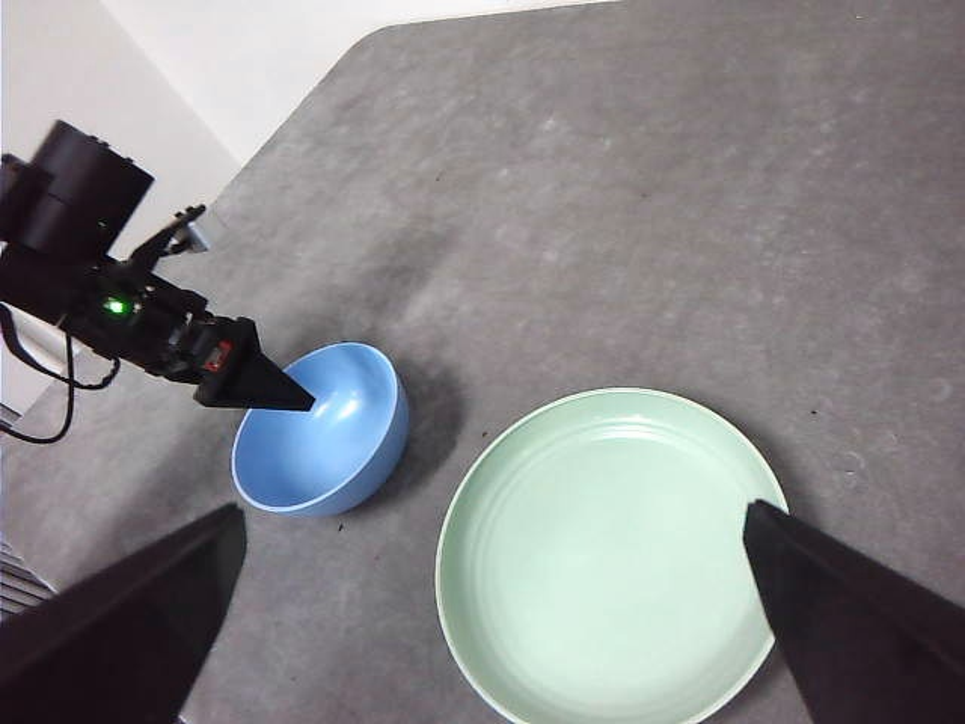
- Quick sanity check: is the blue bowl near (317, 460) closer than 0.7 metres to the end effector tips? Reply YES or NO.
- YES.
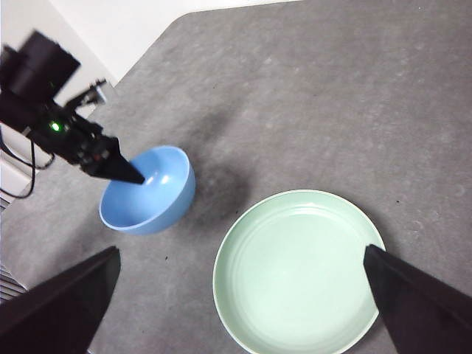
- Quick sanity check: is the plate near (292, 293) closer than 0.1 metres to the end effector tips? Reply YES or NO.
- NO.
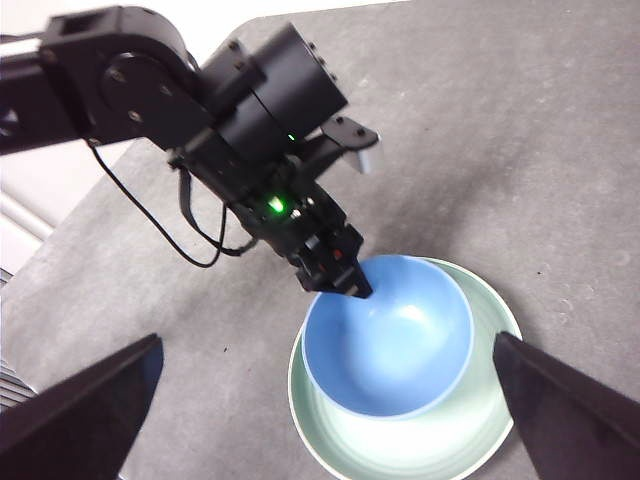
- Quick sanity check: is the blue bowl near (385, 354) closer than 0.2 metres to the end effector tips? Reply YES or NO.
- NO.
